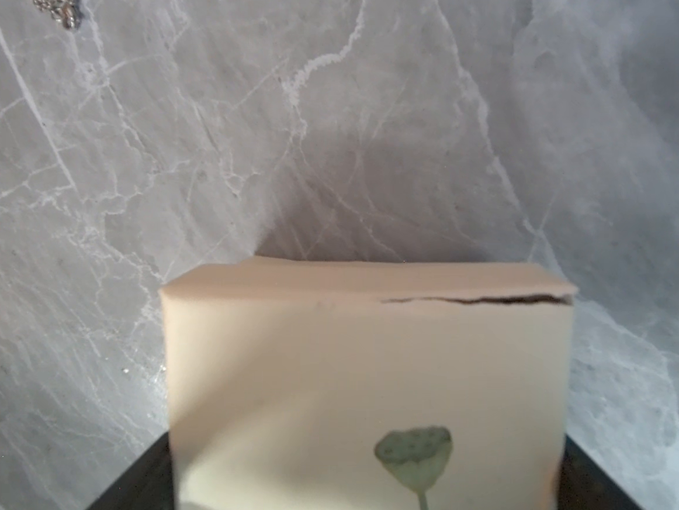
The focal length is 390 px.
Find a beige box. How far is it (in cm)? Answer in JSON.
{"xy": [369, 388], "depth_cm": 8.1}
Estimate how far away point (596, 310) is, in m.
0.132
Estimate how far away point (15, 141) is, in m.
0.137
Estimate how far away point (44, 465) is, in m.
0.153
